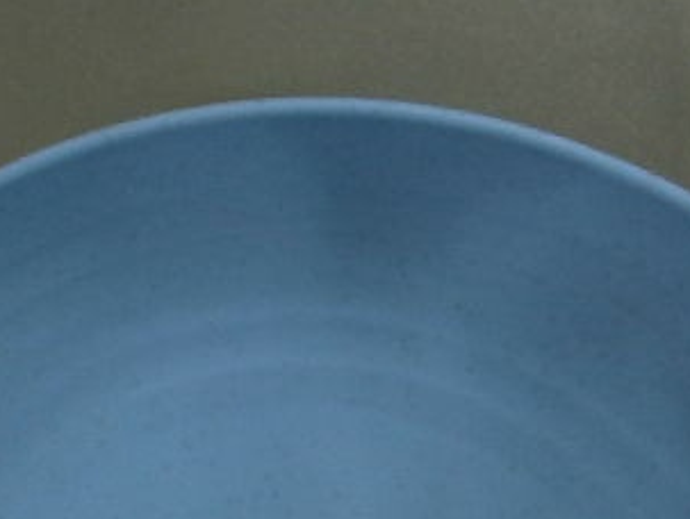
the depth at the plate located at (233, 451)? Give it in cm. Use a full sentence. Relative to the camera, the plate located at (233, 451) sits at a depth of 17.9 cm.
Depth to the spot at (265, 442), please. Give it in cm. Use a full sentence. From where the picture was taken, the spot at (265, 442) is about 17.9 cm away.
